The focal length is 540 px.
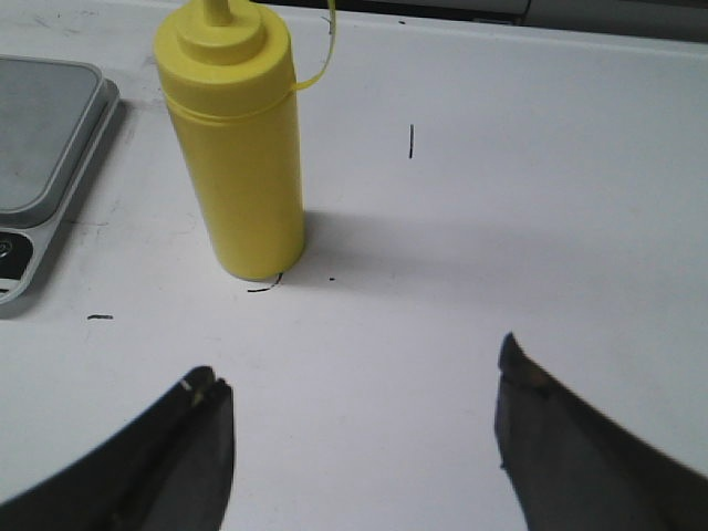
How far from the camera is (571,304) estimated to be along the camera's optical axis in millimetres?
364

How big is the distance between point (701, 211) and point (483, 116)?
18.0 centimetres

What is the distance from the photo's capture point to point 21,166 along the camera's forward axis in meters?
0.362

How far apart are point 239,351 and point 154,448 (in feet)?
0.859

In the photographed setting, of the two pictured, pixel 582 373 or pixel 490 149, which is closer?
pixel 582 373

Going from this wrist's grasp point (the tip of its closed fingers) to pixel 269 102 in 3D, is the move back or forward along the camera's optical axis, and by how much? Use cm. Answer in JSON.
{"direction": "forward", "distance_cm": 13.0}

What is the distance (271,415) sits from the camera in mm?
316

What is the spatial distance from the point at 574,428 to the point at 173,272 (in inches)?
12.68

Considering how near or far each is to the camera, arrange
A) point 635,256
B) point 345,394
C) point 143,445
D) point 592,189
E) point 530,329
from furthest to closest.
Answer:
point 592,189
point 635,256
point 530,329
point 345,394
point 143,445

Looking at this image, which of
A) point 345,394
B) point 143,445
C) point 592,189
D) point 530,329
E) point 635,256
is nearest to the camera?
point 143,445

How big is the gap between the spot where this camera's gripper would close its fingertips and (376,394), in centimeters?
21.6

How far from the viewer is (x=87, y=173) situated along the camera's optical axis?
1.337 ft

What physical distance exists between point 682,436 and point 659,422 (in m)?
0.013

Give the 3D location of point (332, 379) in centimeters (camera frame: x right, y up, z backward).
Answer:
(-1.1, -7.7, -33.0)

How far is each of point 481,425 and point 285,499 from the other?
11.8 cm

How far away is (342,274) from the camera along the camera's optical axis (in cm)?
37.1

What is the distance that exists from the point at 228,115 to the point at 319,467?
192mm

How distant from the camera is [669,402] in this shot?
1.080 feet

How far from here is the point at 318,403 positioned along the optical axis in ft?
1.055

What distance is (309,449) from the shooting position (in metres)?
0.306

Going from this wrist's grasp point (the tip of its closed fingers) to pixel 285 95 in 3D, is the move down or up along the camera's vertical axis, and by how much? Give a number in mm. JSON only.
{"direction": "up", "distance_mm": 105}

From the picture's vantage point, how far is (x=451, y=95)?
1.555 feet

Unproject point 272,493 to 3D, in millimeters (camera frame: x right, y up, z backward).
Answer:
(-42, -129, -293)

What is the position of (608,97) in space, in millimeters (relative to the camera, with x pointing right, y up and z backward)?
(226, 135, -480)

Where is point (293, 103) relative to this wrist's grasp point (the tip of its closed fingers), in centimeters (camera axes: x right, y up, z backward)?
(-3.1, 10.4, -14.8)

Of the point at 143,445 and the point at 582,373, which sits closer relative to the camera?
the point at 143,445

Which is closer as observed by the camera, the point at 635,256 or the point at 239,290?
the point at 239,290
